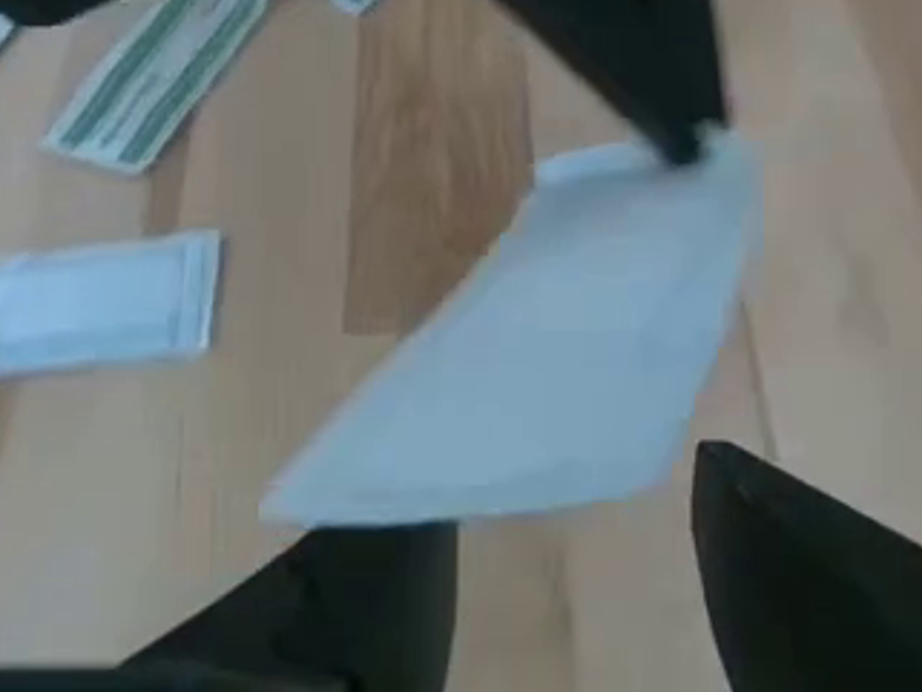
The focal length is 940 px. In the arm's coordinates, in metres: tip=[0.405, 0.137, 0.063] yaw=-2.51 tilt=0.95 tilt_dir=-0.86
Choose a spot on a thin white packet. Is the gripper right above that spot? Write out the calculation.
Thin white packet: at (541, 397)
Where the gripper would land: (588, 472)
Offset right in the image ~ -0.005 m
Offset up in the image ~ 0.004 m
Image right, in the arm's axes = (cos(yaw), sin(yaw)) = (cos(-2.51), sin(-2.51)) = (-0.807, -0.590)
Image up, in the arm's axes = (-sin(yaw), cos(yaw)) = (0.590, -0.807)
Move = offset right * image right + offset up * image up = -0.005 * (-0.807, -0.590) + 0.004 * (0.590, -0.807) = (0.006, 0.000) m
Target = tip + move = (0.405, 0.137) + (0.006, 0.000) = (0.411, 0.137) m
Length of the move = sqrt(0.006**2 + 0.000**2) = 0.006 m
Lined up (within 0.02 m)? 0.006 < 0.02, so yes
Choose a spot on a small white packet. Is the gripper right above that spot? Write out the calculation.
Small white packet: at (101, 302)
Where the gripper would land: (588, 472)
Offset right in the image ~ -0.114 m
Offset up in the image ~ 0.080 m
Image right, in the arm's axes = (cos(yaw), sin(yaw)) = (cos(-2.51), sin(-2.51)) = (-0.807, -0.590)
Image up, in the arm's axes = (-sin(yaw), cos(yaw)) = (0.590, -0.807)
Move = offset right * image right + offset up * image up = -0.114 * (-0.807, -0.590) + 0.080 * (0.590, -0.807) = (0.139, 0.003) m
Target = tip + move = (0.405, 0.137) + (0.139, 0.003) = (0.544, 0.140) m
Length of the move = sqrt(0.139**2 + 0.003**2) = 0.139 m
Lined up (within 0.02 m)? 0.139 >= 0.02, so no
